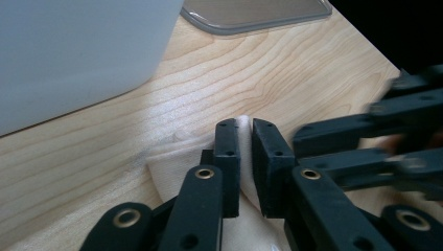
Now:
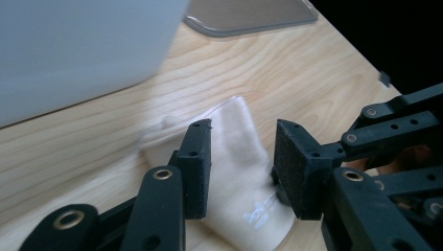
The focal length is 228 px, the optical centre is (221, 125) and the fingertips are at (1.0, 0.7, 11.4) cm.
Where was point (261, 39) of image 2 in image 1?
[271, 36]
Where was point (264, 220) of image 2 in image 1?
out of view
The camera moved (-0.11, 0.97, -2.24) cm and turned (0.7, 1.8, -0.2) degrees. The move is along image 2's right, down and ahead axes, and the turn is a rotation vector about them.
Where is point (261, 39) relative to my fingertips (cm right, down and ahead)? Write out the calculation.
Same point in image 1: (271, 36)
Lens distortion: small
With the camera's turn undone = (271, 36) rotated by (-0.7, -1.8, 0.2) degrees = (264, 40)
Parallax in x = 264 - 261 = 3 px, too small to triangulate
Estimated depth ≈ 27.4 cm
Right of the camera ≈ 4.8 cm
Down from the camera ≈ -10.5 cm
From the fingertips = (right, down, depth) - fingertips = (4.8, -10.5, 27.4) - (1.0, 0.7, 11.4) = (3.8, -11.2, 16.0) cm
Between the fingers? no
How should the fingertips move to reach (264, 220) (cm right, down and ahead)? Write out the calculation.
Same point in image 1: out of view, so can't triangulate
Estimated depth ≈ 9.7 cm
Right of the camera = (x - centre x) · depth / focal length = (264 - 221) · 9.7 / 228 = 1.8 cm
Down from the camera = (y - centre y) · depth / focal length = (220 - 125) · 9.7 / 228 = 4.0 cm
From the fingertips = (right, down, depth) - fingertips = (1.8, 4.0, 9.7) - (1.0, 0.7, 11.4) = (0.8, 3.3, -1.7) cm
Between the fingers? no
